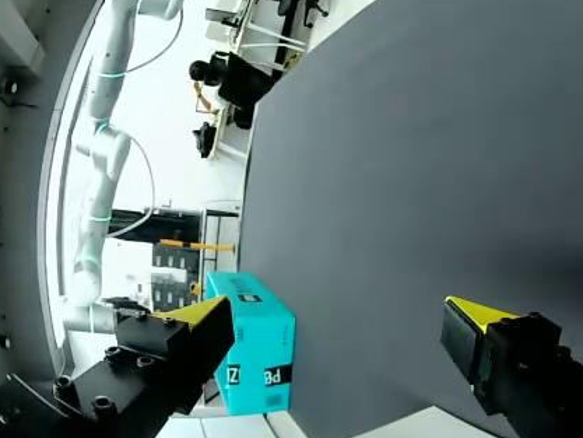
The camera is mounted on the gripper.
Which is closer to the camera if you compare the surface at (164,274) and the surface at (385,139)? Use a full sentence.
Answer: The nearer to the camera, of the surface at (164,274) and the surface at (385,139), is the surface at (385,139).
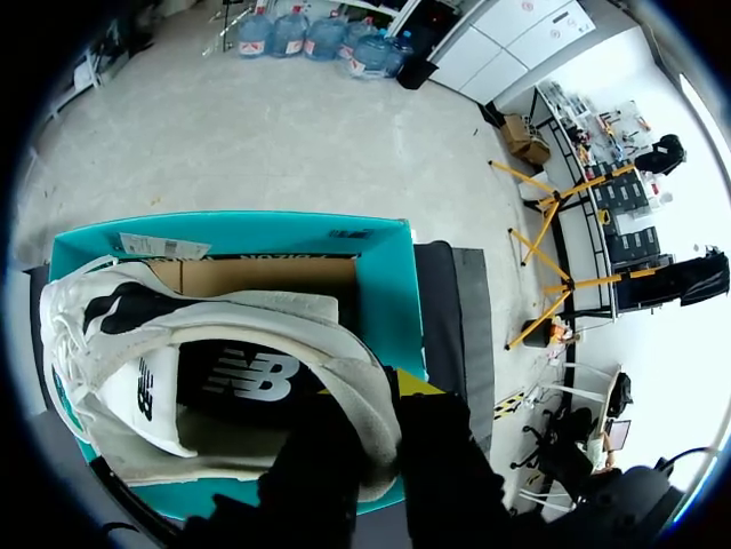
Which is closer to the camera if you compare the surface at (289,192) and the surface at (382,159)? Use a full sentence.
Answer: The nearer to the camera, of the surface at (289,192) and the surface at (382,159), is the surface at (289,192).
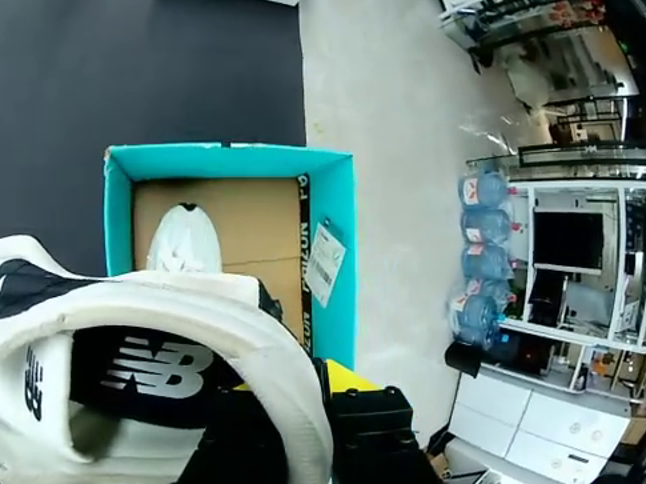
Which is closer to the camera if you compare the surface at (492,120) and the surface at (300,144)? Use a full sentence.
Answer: The nearer to the camera, of the surface at (492,120) and the surface at (300,144), is the surface at (300,144).
